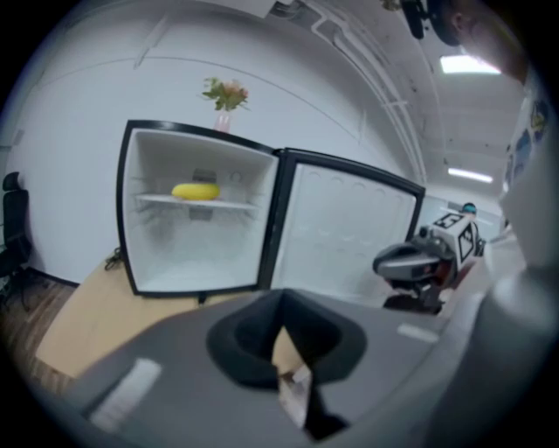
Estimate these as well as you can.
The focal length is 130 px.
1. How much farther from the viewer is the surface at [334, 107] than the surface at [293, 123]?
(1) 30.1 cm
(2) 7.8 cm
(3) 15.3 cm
3
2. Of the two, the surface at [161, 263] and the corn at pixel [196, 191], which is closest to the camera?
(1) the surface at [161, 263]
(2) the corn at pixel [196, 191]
2
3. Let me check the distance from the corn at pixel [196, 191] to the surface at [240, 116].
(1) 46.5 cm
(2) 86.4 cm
2
